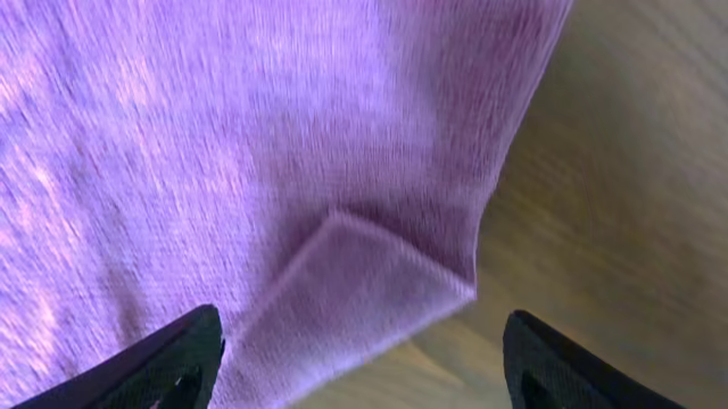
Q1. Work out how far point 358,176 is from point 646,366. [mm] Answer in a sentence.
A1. The distance is about 183 millimeters.

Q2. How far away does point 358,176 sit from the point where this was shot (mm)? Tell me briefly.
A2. 149 millimeters or so.

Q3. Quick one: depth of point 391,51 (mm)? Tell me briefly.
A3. 150 millimeters, roughly.

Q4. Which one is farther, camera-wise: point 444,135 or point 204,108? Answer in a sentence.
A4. That's point 444,135.

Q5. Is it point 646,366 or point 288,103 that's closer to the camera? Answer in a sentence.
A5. Point 288,103 is nearer the lens.

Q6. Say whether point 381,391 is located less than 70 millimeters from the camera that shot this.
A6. No.

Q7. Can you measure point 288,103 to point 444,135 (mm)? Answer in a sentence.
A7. It comes to 66 millimeters.

